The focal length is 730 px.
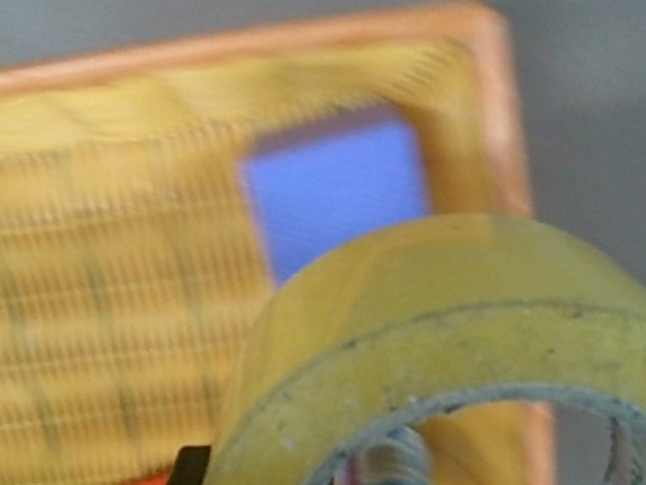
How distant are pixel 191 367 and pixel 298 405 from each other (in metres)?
0.248

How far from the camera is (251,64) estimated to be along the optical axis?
257mm

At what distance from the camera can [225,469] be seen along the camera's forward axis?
0.385 ft

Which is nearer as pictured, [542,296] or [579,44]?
[542,296]

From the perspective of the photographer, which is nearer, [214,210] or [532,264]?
[532,264]

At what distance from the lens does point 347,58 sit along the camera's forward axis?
10.36 inches

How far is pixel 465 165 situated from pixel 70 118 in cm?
15.6

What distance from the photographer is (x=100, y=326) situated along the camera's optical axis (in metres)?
0.346

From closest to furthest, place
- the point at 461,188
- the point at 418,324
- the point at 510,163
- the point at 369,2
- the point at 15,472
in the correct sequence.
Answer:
the point at 418,324
the point at 510,163
the point at 461,188
the point at 369,2
the point at 15,472

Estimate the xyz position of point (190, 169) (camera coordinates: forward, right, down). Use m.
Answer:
(0.323, -0.060, -0.033)

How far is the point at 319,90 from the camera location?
11.39 inches

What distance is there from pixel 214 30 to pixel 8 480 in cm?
25.2

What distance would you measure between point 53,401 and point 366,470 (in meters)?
0.160

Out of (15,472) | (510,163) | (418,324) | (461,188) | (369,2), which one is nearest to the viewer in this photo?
(418,324)

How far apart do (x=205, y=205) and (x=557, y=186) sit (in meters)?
0.160

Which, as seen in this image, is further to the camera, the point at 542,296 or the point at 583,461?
the point at 583,461

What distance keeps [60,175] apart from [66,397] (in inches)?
4.47

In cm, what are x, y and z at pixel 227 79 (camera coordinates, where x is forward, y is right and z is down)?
(26.8, -3.6, -6.0)

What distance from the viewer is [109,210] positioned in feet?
1.075

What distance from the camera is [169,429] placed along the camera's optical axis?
0.362m

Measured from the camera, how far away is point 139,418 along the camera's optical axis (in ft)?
1.184

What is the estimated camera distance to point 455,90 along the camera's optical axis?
0.879 ft

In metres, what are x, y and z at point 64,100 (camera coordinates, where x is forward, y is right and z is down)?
(0.265, -0.096, -0.053)
